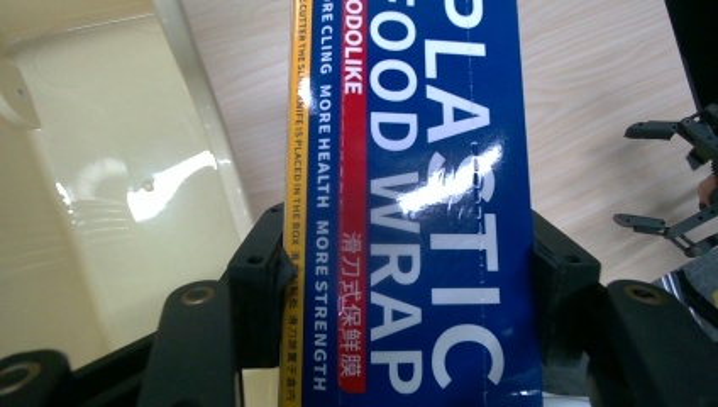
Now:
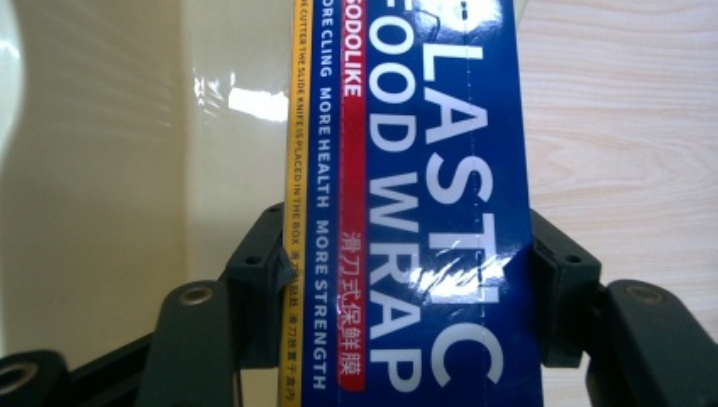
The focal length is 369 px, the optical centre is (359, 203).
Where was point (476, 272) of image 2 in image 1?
moved
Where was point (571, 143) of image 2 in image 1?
hidden
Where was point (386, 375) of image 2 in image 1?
moved
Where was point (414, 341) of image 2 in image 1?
moved
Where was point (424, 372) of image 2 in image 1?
moved
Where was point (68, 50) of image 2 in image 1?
out of view
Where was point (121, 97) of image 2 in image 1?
out of view
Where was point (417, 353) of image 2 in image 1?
moved
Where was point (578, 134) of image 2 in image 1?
hidden
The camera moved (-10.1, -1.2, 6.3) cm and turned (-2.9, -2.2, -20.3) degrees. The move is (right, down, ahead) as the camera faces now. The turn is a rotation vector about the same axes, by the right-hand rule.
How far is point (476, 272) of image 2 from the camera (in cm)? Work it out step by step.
Match in image 1: it moved, so can't triangulate
Depth ≈ 8.0 cm
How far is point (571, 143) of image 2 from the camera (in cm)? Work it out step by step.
Match in image 1: hidden, so can't triangulate
Depth ≈ 29.9 cm
